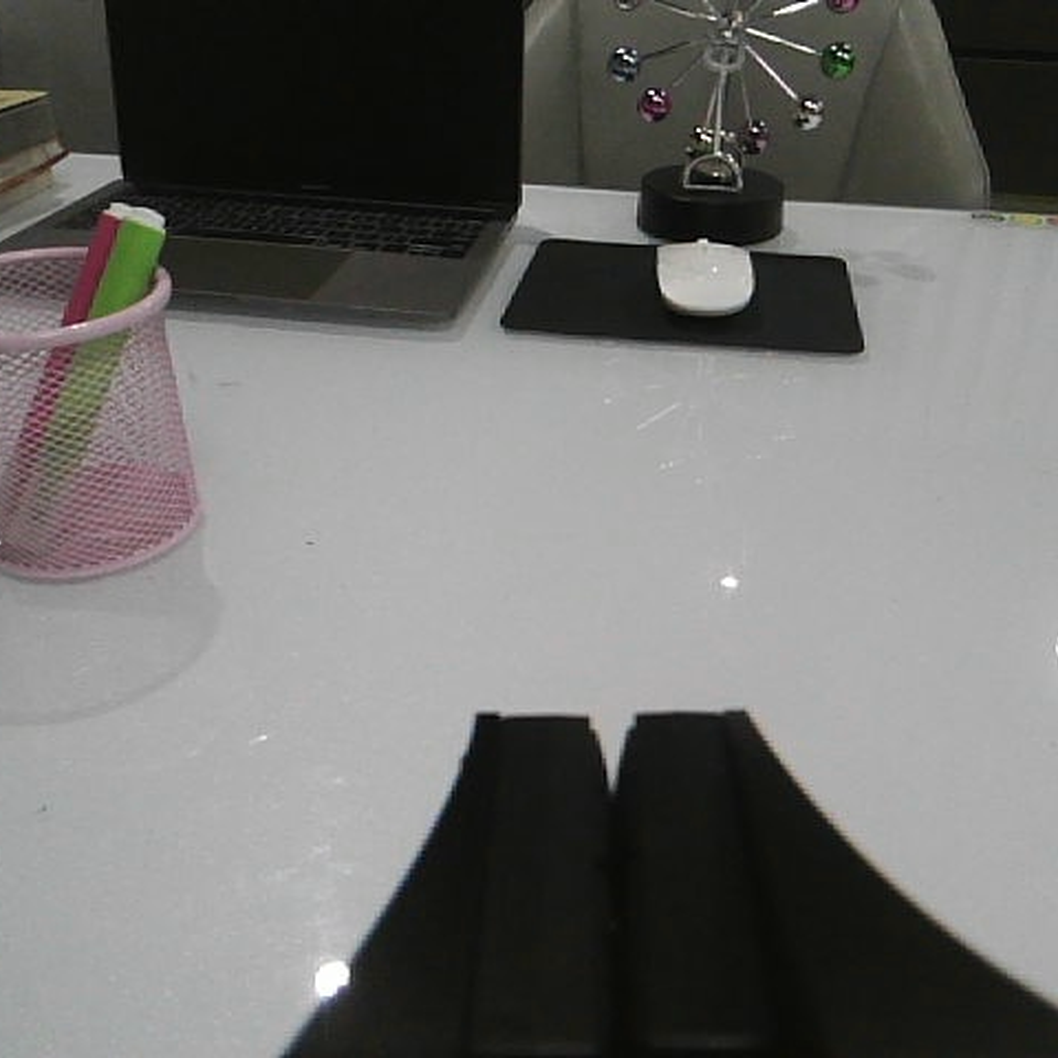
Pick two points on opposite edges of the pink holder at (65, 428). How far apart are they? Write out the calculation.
Real size ≈ 12.9 cm
Opposite edges: (27, 253), (69, 578)
Size in the image = √((69 - 27)² + (578 - 253)²) = 328 px
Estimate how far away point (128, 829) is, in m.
0.310
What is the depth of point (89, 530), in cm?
40.2
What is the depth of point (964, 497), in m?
0.479
